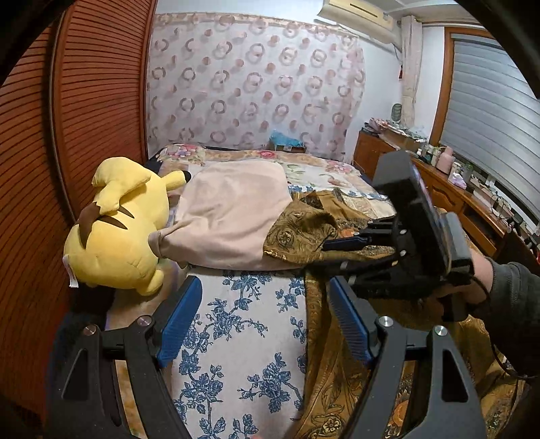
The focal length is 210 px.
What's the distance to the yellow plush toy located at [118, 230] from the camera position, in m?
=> 0.35 m
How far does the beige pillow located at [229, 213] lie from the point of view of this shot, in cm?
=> 27 cm
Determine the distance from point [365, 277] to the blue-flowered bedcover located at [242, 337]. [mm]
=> 127 mm
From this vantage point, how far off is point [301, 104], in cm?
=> 179 cm
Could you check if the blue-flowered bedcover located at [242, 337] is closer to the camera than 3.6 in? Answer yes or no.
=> no
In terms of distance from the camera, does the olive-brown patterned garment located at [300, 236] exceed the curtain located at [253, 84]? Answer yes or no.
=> no
